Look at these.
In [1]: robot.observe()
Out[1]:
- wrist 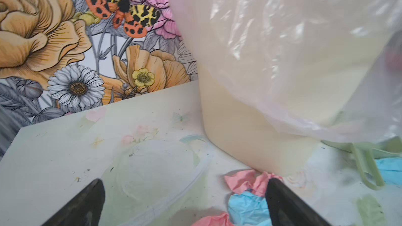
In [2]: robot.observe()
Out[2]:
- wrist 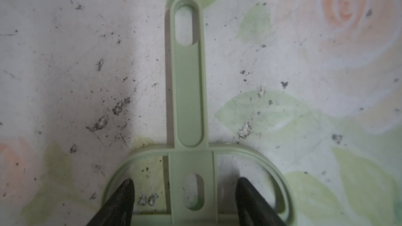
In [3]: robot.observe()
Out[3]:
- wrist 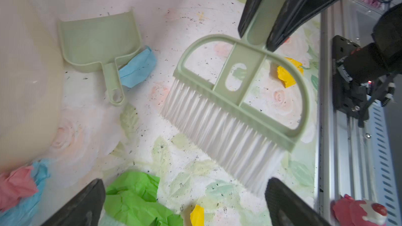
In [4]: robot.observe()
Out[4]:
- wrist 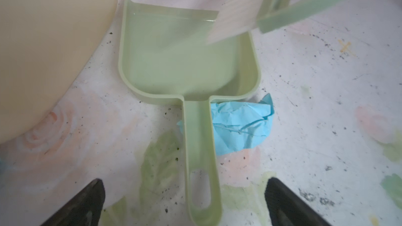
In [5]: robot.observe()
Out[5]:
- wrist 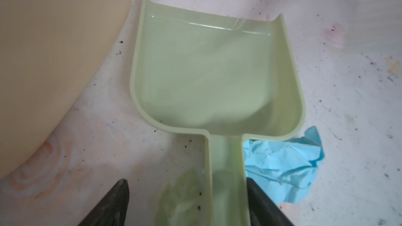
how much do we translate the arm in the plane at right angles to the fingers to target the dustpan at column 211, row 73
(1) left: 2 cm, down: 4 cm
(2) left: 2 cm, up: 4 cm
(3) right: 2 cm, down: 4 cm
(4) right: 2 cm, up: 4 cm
4

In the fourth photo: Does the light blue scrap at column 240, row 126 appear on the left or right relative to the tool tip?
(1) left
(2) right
2

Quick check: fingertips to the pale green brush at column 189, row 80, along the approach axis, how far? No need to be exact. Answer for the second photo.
3 cm

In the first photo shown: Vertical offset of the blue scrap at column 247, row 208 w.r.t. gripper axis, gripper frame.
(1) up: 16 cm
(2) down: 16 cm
2

